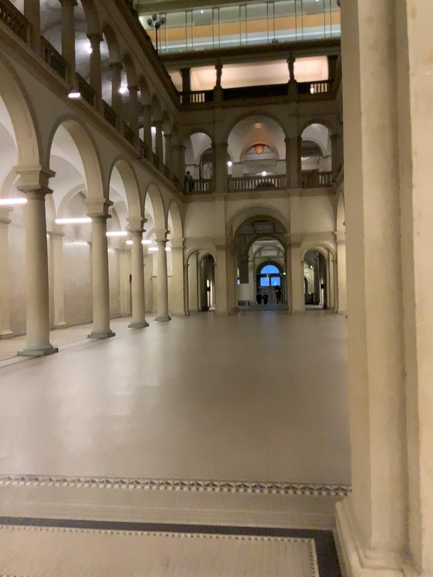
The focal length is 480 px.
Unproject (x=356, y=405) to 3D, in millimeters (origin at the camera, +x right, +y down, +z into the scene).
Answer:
(726, 638, 2475)

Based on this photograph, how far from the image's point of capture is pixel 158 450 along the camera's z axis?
15.0 feet

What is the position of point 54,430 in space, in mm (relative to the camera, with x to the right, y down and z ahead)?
(-1672, 1537, 4969)

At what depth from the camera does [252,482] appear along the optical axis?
12.6 ft

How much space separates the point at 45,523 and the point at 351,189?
115 inches

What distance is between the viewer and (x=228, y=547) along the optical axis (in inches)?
113

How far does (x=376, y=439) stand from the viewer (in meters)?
2.32

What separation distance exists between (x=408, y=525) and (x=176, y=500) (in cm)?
187

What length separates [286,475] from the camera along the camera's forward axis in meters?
3.96

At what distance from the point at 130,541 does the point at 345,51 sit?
125 inches

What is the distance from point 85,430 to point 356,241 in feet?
12.3

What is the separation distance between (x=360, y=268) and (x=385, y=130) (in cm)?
67

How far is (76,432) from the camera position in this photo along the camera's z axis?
4.95 m

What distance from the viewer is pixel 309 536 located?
2998mm

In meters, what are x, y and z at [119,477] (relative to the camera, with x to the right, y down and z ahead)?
(-0.80, 1.63, 4.00)

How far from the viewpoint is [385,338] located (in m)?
2.32

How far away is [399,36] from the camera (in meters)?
2.14
